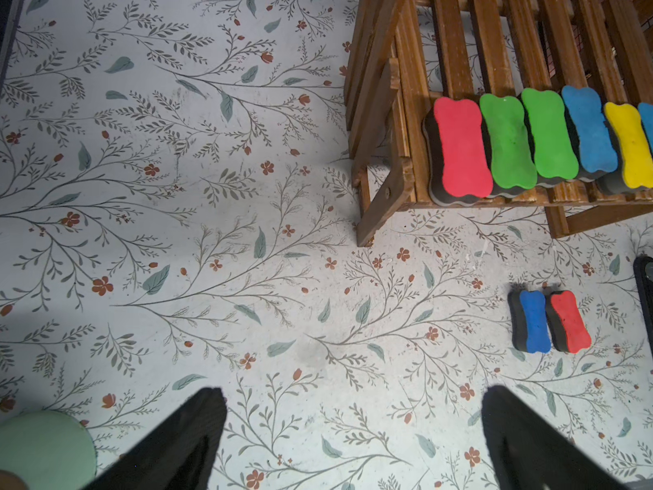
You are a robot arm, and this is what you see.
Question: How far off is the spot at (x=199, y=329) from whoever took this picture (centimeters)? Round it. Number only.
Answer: 30

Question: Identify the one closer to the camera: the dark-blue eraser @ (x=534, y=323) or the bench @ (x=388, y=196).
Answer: bench

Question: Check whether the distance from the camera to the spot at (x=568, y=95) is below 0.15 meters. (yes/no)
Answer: No

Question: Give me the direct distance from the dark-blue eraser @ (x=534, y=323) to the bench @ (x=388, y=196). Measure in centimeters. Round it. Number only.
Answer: 26

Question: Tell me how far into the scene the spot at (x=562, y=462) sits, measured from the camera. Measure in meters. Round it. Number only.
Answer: 0.06

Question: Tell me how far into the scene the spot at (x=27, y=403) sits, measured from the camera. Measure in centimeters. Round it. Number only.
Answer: 28

